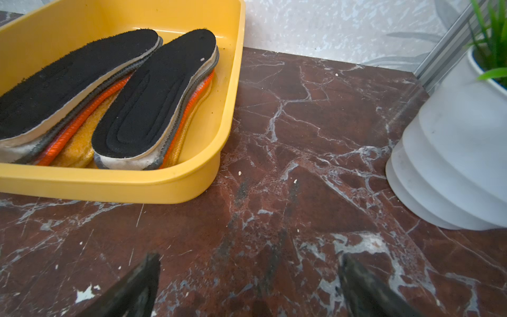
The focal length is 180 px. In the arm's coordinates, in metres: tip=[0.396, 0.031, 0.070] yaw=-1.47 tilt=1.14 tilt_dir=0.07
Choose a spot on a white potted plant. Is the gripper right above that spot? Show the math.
White potted plant: pixel (452, 153)
Going straight down, the gripper lands at: (242, 277)
Offset right in the image ≈ 0.153 m
Offset up in the image ≈ 0.068 m
Image right, in the arm's axes = (cos(yaw), sin(yaw)) = (cos(-1.47), sin(-1.47)) = (0.101, -0.995)
Image up, in the arm's axes = (-sin(yaw), cos(yaw)) = (0.995, 0.101)
Move = offset right · image right + offset up · image up = 0.153 · (0.101, -0.995) + 0.068 · (0.995, 0.101) = (0.083, -0.145) m
Target = tip + move = (0.396, 0.031) + (0.083, -0.145) = (0.479, -0.114) m
Distance to move = √(0.083² + (-0.145)²) = 0.167 m
Lined up (within 0.02 m)? 0.167 ≥ 0.02, so no
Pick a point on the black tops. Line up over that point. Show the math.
Black tops: pixel (69, 79)
Going straight down, the gripper lands at: (242, 277)
Offset right in the image ≈ -0.198 m
Offset up in the image ≈ 0.164 m
Image right, in the arm's axes = (cos(yaw), sin(yaw)) = (cos(-1.47), sin(-1.47)) = (0.101, -0.995)
Image up, in the arm's axes = (-sin(yaw), cos(yaw)) = (0.995, 0.101)
Move = offset right · image right + offset up · image up = -0.198 · (0.101, -0.995) + 0.164 · (0.995, 0.101) = (0.143, 0.214) m
Target = tip + move = (0.396, 0.031) + (0.143, 0.214) = (0.539, 0.245) m
Distance to move = √(0.143² + 0.214²) = 0.257 m
Lined up before moving (within 0.02 m)? 0.257 ≥ 0.02, so no
